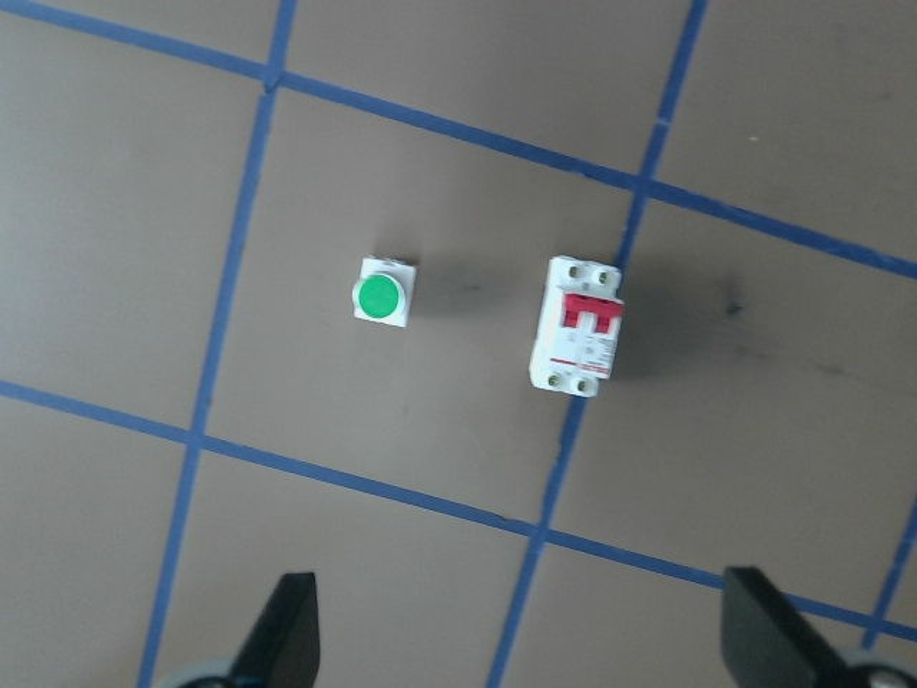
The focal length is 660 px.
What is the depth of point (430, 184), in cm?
41.3
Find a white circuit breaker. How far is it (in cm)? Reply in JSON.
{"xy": [581, 307], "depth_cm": 35.6}
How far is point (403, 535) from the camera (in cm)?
44.9
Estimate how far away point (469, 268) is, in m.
0.421
